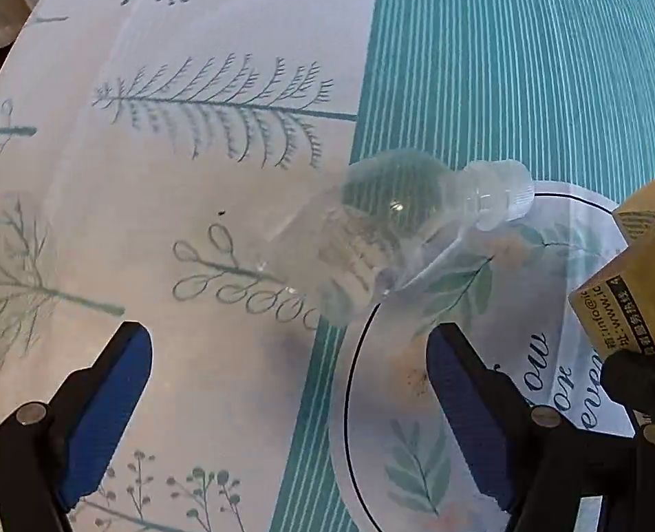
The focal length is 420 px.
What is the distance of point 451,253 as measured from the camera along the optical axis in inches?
7.08

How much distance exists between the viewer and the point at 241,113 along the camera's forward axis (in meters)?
0.192

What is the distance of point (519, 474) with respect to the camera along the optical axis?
0.227ft

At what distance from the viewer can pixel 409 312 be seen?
0.578 feet

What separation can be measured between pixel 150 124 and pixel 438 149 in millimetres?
143

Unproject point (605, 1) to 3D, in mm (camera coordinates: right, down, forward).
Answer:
(201, -173, 205)

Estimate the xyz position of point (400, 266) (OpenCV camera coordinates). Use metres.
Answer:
(0.024, 0.000, 0.138)

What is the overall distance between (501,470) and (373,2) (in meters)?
0.227

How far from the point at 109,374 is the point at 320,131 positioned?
0.144m

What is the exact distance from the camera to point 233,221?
0.184 metres

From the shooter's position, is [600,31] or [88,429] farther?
[600,31]

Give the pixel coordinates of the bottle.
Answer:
(389, 235)

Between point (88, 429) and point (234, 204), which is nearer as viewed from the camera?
point (88, 429)

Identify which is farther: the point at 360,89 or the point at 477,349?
the point at 360,89

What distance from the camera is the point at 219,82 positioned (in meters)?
0.196

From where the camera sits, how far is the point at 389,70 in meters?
0.195

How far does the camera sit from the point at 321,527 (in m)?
0.161

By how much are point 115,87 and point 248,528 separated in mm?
233
